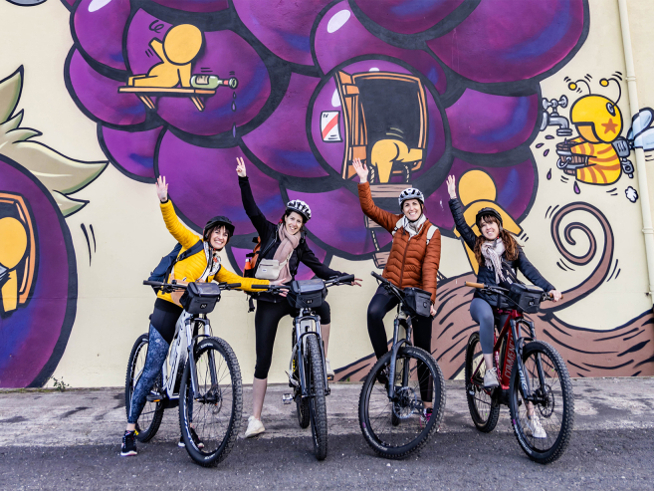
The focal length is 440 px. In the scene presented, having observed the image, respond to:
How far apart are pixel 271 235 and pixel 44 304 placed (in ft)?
11.2

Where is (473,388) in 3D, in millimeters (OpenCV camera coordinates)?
(1219, 1193, 3614)

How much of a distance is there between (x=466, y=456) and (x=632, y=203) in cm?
443

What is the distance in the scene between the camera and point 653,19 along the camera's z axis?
230 inches

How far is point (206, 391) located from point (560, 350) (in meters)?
4.44

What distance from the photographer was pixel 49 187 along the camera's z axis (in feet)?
18.0

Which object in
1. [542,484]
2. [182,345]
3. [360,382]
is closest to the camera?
[542,484]

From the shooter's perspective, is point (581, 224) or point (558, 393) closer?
point (558, 393)

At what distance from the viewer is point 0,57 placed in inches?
222

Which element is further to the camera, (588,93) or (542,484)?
(588,93)

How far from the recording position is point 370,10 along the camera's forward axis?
5.82 meters

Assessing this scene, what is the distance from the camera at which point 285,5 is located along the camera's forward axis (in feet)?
19.1

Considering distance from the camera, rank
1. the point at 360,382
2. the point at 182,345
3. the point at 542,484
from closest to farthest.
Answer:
the point at 542,484
the point at 182,345
the point at 360,382

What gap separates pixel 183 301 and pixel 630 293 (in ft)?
17.7

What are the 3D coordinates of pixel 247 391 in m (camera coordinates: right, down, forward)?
(-0.88, 1.63, 4.90)

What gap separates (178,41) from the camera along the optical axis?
5.75 m

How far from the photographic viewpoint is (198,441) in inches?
117

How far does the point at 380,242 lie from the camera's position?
549 cm

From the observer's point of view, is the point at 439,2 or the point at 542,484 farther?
the point at 439,2

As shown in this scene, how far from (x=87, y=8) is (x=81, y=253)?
316cm

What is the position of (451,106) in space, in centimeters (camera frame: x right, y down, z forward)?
(165, -185, 576)

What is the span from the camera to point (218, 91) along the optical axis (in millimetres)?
5723

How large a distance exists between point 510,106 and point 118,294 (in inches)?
217
